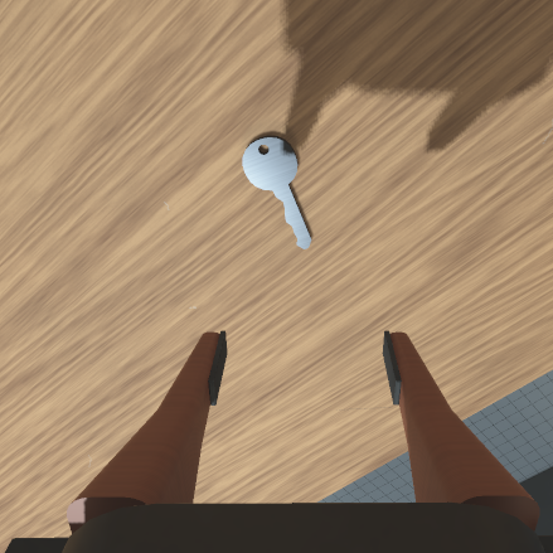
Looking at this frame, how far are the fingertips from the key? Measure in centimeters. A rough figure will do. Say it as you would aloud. Eight centimetres.
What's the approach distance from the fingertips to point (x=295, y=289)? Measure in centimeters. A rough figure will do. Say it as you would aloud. Seven centimetres.
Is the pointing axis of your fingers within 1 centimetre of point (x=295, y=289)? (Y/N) N.
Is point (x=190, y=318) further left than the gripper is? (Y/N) Y.
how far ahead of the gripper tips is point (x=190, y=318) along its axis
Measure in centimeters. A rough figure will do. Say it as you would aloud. Eight centimetres.
